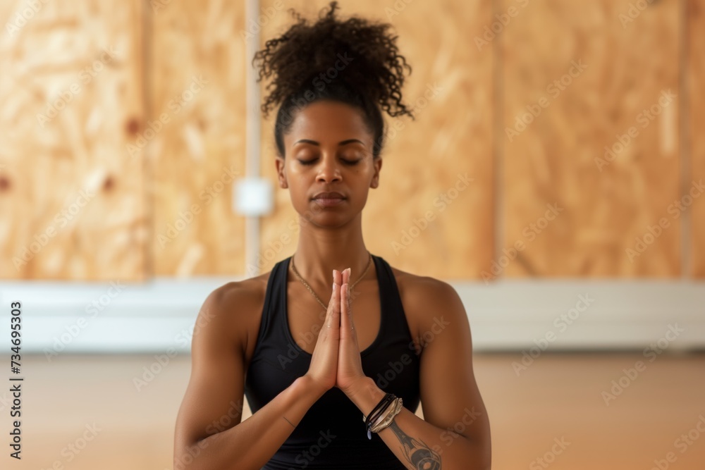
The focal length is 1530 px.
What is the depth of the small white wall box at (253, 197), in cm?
916.4
